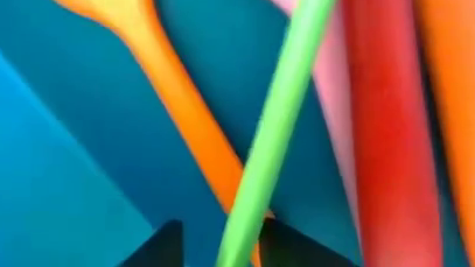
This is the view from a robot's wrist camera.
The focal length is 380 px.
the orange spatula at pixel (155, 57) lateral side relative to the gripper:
left
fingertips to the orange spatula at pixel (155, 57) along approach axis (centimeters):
2
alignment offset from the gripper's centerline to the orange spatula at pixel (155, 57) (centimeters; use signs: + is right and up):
-2, 5
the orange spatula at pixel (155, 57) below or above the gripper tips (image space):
above
